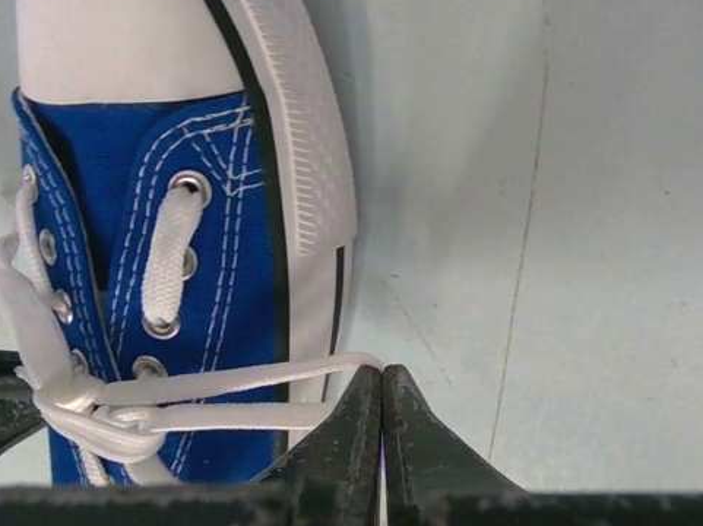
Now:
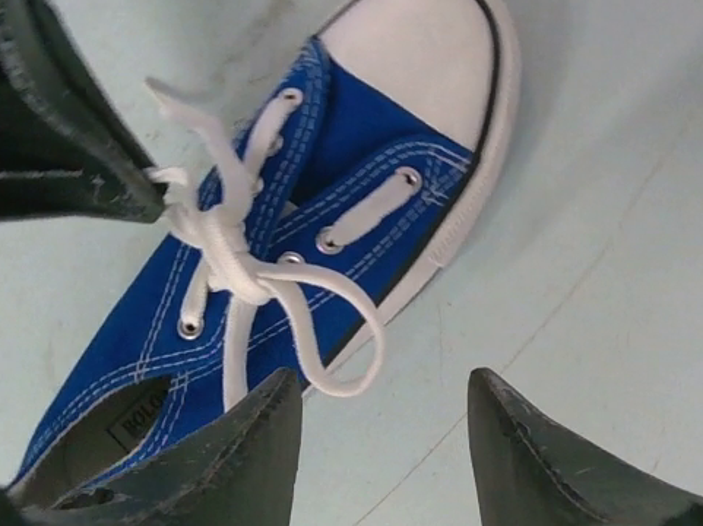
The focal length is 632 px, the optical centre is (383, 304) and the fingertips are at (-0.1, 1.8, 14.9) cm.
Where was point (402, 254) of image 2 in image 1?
[261, 278]
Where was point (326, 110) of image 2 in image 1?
[65, 167]
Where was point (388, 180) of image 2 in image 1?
[161, 209]
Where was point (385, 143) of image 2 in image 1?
[132, 164]
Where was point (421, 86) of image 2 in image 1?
[124, 60]
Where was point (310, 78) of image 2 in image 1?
[25, 142]
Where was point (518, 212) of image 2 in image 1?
[400, 110]
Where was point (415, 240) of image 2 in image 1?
[264, 248]
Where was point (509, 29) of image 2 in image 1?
out of view
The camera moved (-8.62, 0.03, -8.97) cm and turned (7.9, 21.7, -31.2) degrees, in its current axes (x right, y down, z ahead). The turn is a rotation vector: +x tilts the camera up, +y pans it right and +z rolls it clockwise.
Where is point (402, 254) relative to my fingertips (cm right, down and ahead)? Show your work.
Same point in image 1: (261, 278)
Lens distortion: small
With the camera's turn undone = (261, 278) rotated by (-7.9, -21.7, 31.2) degrees = (6, 225)
Disparity in x = 6 - 402 = -396 px
Pixels from centre = 6 - 383 = -377 px
Depth = (focal length * move right - pixels from centre * move ahead) / disparity = (632 * (-8.62) - (-377) * (-8.97)) / (-396) = (-5447.84 - 3381.69) / (-396) = -8829.53 / (-396) = 22.3 cm
Right of the camera = (x - centre x) * depth / focal length = (402 - 383) * 22.3 / 632 = 0.7 cm
Down from the camera = (y - centre y) * depth / focal length = (254 - 304) * 22.3 / 632 = -1.8 cm
From the fingertips = (right, down, depth) - fingertips = (0.7, -1.8, 22.3) - (-0.1, 1.8, 14.9) = (0.8, -3.6, 7.4) cm
Is that point where the fingertips would close? no
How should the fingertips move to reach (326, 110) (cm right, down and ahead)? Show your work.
Same point in image 1: (65, 167)
Lens distortion: small
With the camera's turn undone = (65, 167) rotated by (-7.9, -21.7, 31.2) degrees = (-145, -24)
Disparity in x = -145 - 326 = -471 px
Pixels from centre = -145 - 383 = -528 px
Depth = (focal length * move right - pixels from centre * move ahead) / disparity = (632 * (-8.62) - (-528) * (-8.97)) / (-471) = (-5447.84 - 4736.16) / (-471) = -10184 / (-471) = 21.6 cm
Right of the camera = (x - centre x) * depth / focal length = (326 - 383) * 21.6 / 632 = -1.9 cm
Down from the camera = (y - centre y) * depth / focal length = (110 - 304) * 21.6 / 632 = -6.6 cm
From the fingertips = (right, down, depth) - fingertips = (-1.9, -6.6, 21.6) - (-0.1, 1.8, 14.9) = (-1.8, -8.4, 6.7) cm
Is that point where the fingertips would close? no
